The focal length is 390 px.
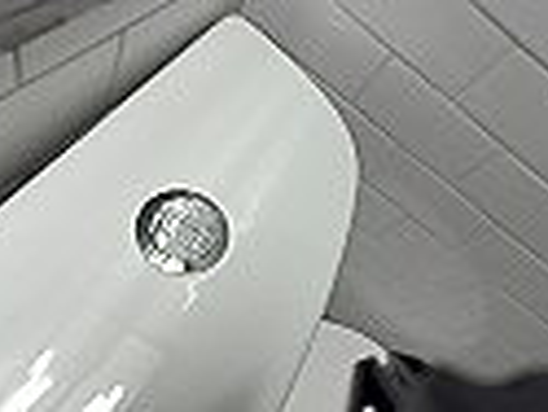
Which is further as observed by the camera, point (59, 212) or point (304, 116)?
point (304, 116)

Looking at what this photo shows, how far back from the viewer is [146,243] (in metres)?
0.239

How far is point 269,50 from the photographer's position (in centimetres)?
38.0

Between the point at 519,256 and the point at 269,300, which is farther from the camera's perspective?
the point at 519,256

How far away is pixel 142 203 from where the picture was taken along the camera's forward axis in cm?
25.0

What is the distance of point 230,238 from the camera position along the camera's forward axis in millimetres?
262

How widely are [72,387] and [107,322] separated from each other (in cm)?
3.3

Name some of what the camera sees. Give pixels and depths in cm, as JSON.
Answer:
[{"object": "round chrome flush button", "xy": [181, 230], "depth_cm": 25.2}]

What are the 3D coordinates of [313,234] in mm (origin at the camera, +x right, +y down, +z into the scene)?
(30, 22, 296)

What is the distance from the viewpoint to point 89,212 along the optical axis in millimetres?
236

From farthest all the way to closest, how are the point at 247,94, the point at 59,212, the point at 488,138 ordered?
the point at 488,138
the point at 247,94
the point at 59,212

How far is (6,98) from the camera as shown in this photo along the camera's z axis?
226mm

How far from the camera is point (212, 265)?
248 millimetres

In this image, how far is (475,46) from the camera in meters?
0.351

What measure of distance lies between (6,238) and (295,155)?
0.201m

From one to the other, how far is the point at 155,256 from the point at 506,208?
0.398 metres

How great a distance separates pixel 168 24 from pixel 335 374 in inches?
22.43

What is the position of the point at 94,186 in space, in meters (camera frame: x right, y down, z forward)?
(-0.107, -0.012, 0.245)
